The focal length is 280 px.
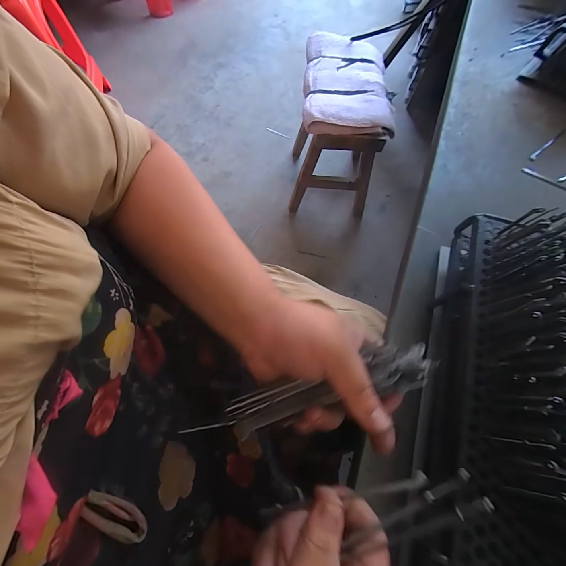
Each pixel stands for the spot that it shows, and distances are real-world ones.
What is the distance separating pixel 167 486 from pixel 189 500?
0.083 feet

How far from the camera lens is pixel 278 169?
1.08 m

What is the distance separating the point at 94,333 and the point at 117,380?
38 mm

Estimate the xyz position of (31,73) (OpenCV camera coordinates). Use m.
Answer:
(-0.135, -0.112, 0.142)

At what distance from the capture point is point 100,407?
7.06 inches

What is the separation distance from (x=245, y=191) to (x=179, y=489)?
1084 mm

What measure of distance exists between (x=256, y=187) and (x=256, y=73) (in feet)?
1.82

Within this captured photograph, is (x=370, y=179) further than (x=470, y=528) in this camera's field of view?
Yes

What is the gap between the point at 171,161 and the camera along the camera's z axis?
0.26 meters

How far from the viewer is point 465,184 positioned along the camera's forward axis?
574 millimetres

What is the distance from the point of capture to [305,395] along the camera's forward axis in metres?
0.21

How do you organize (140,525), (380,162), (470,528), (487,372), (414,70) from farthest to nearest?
(414,70) → (380,162) → (487,372) → (470,528) → (140,525)

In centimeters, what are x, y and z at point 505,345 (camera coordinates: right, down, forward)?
(18.2, 5.1, 24.8)

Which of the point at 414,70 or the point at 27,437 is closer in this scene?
the point at 27,437

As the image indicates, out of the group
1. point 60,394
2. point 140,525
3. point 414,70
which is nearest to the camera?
point 60,394

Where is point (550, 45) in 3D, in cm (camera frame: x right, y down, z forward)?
(43.3, -39.0, 49.8)

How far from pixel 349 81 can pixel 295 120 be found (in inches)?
18.93

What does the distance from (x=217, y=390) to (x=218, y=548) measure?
134 mm

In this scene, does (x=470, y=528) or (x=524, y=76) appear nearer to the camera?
(x=470, y=528)

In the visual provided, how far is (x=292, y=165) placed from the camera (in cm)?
105.8

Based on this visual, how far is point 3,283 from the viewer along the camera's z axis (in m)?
0.12

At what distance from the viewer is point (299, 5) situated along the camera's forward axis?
141.8cm

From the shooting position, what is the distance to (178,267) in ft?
0.81
